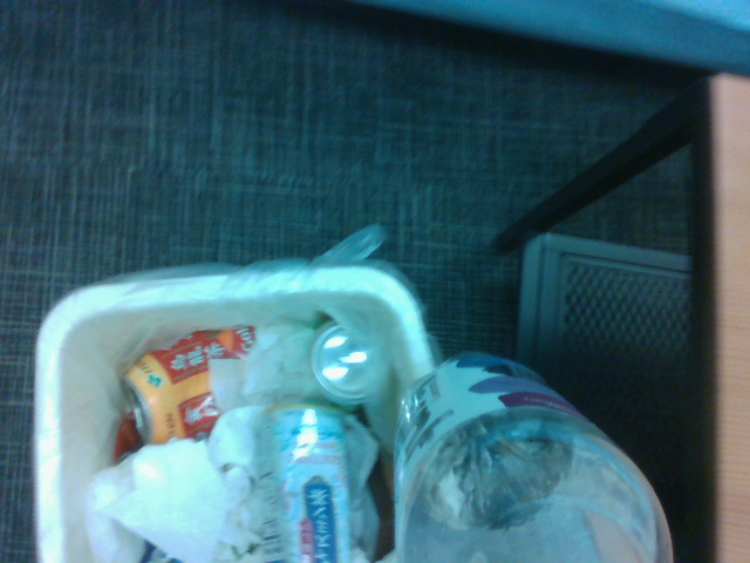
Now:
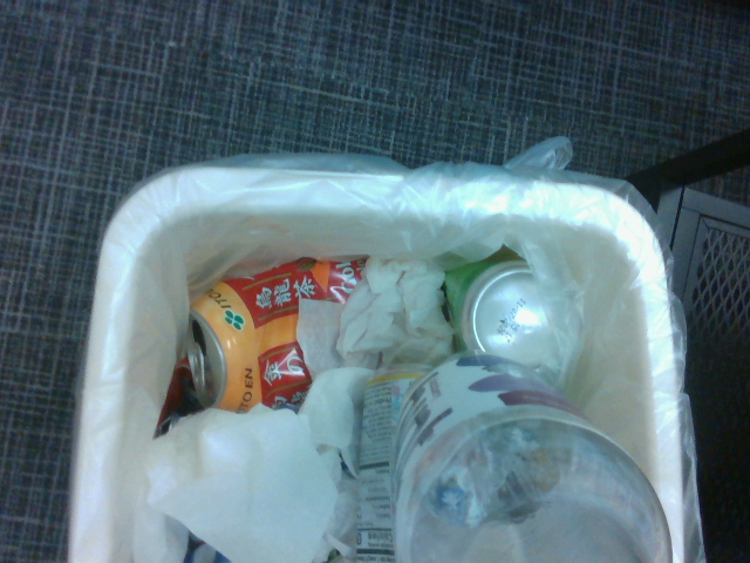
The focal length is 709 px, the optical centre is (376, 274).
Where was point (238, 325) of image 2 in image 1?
[157, 384]
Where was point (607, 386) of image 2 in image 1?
[396, 398]
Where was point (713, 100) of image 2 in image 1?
[586, 153]
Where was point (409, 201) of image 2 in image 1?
[232, 291]
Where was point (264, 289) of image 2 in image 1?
[178, 355]
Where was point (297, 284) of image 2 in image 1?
[207, 349]
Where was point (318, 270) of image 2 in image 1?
[223, 336]
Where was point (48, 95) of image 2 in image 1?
[41, 217]
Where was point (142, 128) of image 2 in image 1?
[117, 233]
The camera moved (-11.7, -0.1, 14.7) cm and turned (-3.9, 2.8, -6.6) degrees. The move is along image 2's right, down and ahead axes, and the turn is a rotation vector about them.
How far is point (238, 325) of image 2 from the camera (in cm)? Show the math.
In image 1: (157, 384)
Lens distortion: small
Corrected for the turn = (157, 384) rotated by (3.9, -2.8, 6.6) degrees = (112, 308)
Disparity in x = 112 - 238 = -126 px
Pixels from centre = 112 - 376 = -264 px
Depth = (focal length · move right - pixels from centre · move ahead) / disparity = (709 · (-11.7) - (-264) · 14.7) / (-126) = (-8295.3 - (-3880.8)) / (-126) = -4414.5 / (-126) = 35.0 cm
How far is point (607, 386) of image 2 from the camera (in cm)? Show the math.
In image 1: (396, 398)
Lens distortion: small
Corrected for the turn = (396, 398) rotated by (3.9, -2.8, 6.6) degrees = (350, 348)
Disparity in x = 350 - 607 = -257 px
Pixels from centre = 350 - 376 = -26 px
Depth = (focal length · move right - pixels from centre · move ahead) / disparity = (709 · (-11.7) - (-26) · 14.7) / (-257) = (-8295.3 - (-382.2)) / (-257) = -7913.1 / (-257) = 30.8 cm
